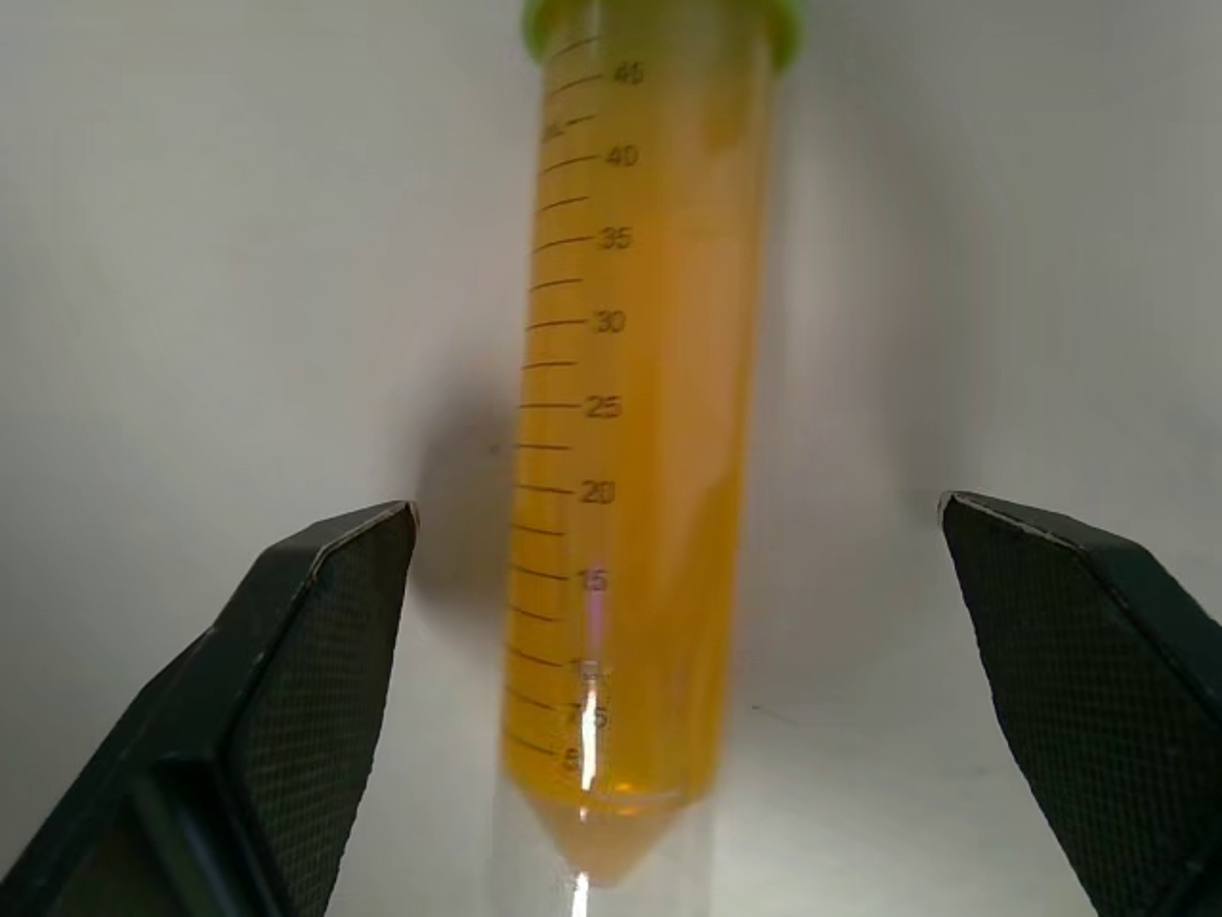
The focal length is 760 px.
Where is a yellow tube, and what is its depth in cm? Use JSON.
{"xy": [631, 423], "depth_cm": 8.8}
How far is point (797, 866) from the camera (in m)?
0.104
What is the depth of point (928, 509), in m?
0.105
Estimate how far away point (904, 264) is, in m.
0.106
